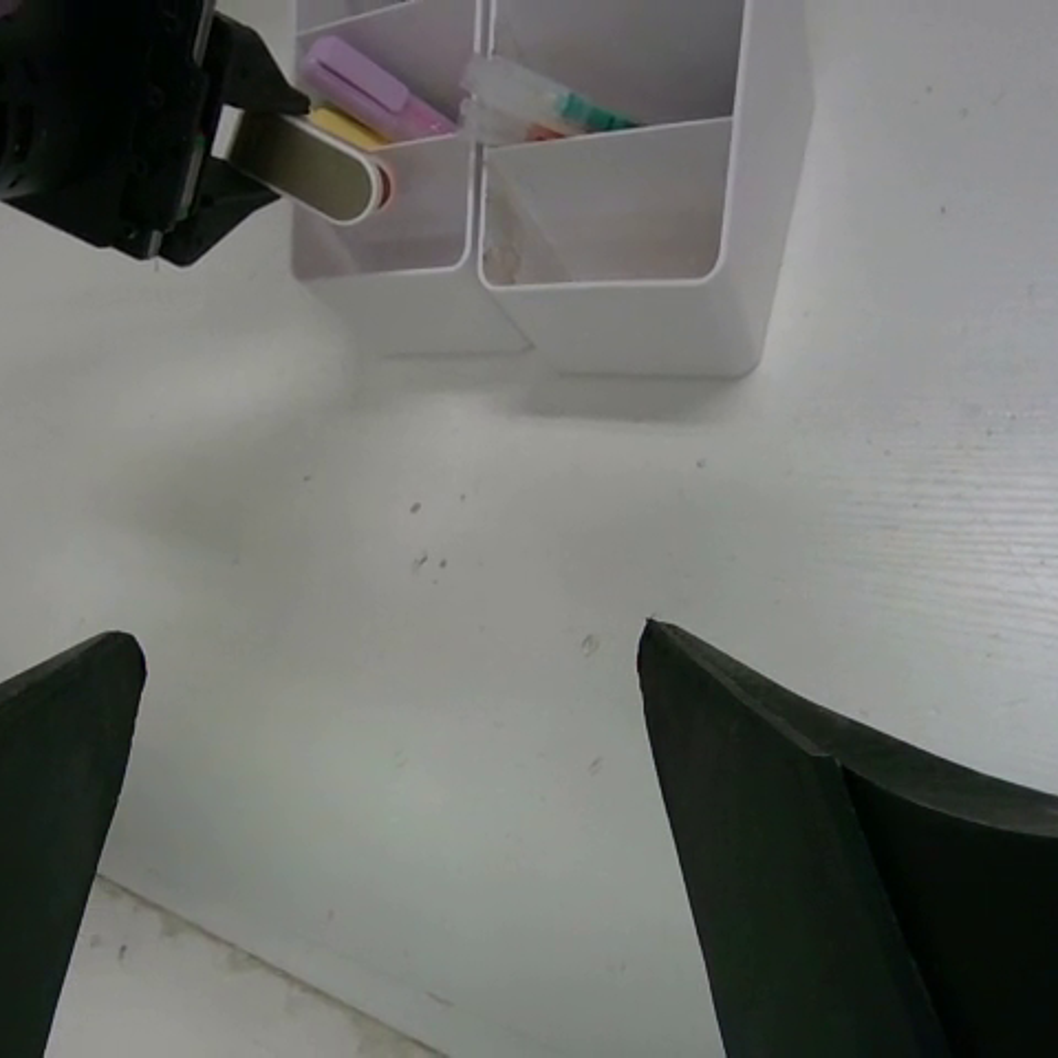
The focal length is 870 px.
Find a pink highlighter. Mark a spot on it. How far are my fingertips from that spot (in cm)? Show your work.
Where the fingertips would meet: at (387, 648), depth ≈ 14.9 cm
Pink highlighter: at (338, 71), depth ≈ 35.9 cm
Ahead = object depth - fingertip depth = 35.9 - 14.9 = 21.0 cm
Right of the fingertips ≈ -2.8 cm
Down from the fingertips ≈ -21.2 cm
Total distance = sqrt(ahead^2 + right^2 + down^2) = sqrt(21.0^2 + (-2.8)^2 + (-21.2)^2) = 30.0 cm
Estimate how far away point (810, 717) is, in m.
0.10
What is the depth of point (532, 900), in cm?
31.7
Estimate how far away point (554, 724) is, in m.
0.34
